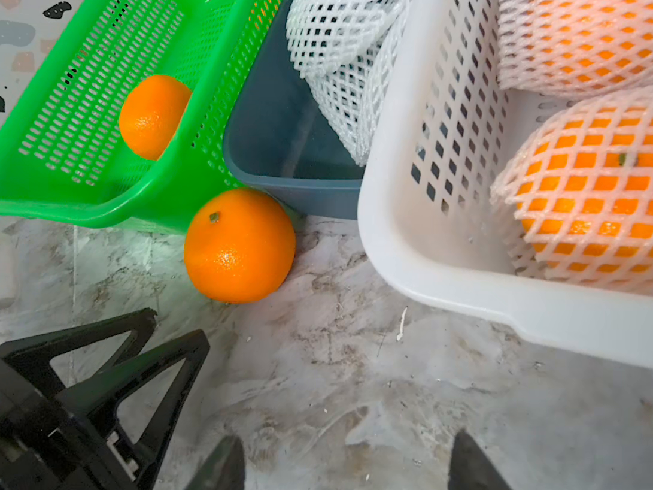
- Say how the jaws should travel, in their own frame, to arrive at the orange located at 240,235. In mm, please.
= left by 67, down by 29, forward by 159
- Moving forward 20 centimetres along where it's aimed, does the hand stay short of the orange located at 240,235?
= no
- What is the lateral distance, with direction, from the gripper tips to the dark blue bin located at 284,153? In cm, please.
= left by 5.2
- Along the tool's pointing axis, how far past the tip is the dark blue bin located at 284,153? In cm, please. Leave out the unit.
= 25.0
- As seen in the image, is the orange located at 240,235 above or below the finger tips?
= above
